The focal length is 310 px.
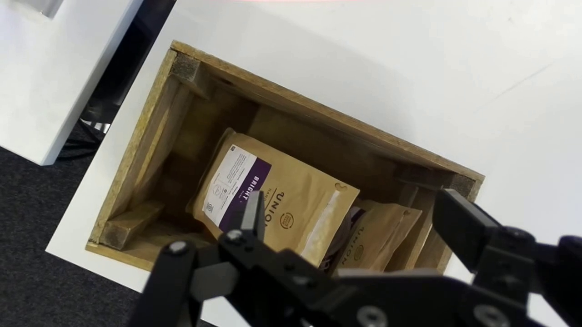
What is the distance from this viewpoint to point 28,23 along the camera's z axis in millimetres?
397

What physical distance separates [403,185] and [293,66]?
24.4 cm

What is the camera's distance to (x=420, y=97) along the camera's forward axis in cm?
47.6

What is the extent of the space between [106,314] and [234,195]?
3.925 feet

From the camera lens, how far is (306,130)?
448 mm

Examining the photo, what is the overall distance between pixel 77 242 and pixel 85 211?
0.044 m

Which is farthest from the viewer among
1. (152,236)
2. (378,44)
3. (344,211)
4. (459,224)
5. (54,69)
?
(378,44)

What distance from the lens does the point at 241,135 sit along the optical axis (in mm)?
396

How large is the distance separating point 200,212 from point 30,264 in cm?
119.8

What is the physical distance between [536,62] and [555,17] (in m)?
0.079

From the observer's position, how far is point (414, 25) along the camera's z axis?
1.544 feet

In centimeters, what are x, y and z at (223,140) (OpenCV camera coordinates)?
(-8.3, -3.0, 40.9)

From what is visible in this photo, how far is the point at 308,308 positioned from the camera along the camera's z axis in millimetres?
76

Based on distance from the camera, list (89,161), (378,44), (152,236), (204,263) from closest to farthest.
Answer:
(204,263)
(152,236)
(378,44)
(89,161)

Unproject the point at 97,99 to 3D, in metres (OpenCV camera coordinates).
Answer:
(-0.290, -0.098, 0.477)

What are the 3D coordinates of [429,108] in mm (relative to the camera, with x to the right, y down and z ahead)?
(220, -84, 478)

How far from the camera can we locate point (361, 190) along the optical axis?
1.528ft

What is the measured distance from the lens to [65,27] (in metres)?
0.402

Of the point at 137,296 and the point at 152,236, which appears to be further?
the point at 137,296

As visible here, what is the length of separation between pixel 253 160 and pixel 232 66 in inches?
4.41

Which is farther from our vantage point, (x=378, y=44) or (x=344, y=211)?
(x=378, y=44)

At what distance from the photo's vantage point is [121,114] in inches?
16.85
